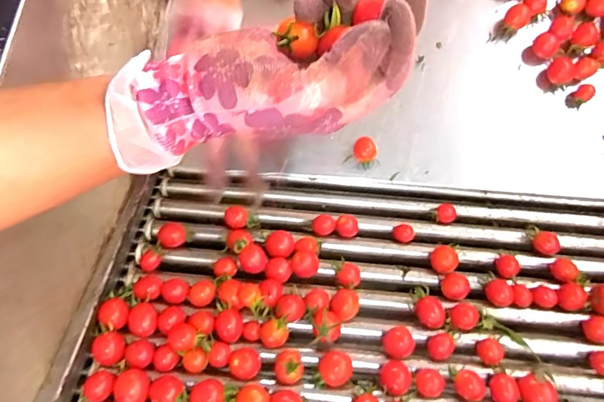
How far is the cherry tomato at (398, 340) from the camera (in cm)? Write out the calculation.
Opposite edges: (381, 342), (415, 342)
Physical size ≈ 3.3 cm
Apparent size = 415 − 381 = 34 px
Focal length ≈ 440 px
Depth = focal length × physical size ÷ apparent size = 440 × 3.3 ÷ 34 = 42.7 cm
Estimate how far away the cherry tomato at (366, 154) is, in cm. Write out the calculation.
Opposite edges: (364, 136), (364, 168)
Physical size ≈ 3.8 cm
Apparent size = 168 − 136 = 32 px
Depth = focal length × physical size ÷ apparent size = 440 × 3.8 ÷ 32 = 52.2 cm
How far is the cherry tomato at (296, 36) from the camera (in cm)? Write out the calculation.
Opposite edges: (275, 39), (318, 39)
Physical size ≈ 2.5 cm
Apparent size = 318 − 275 = 43 px
Depth = focal length × physical size ÷ apparent size = 440 × 2.5 ÷ 43 = 25.6 cm
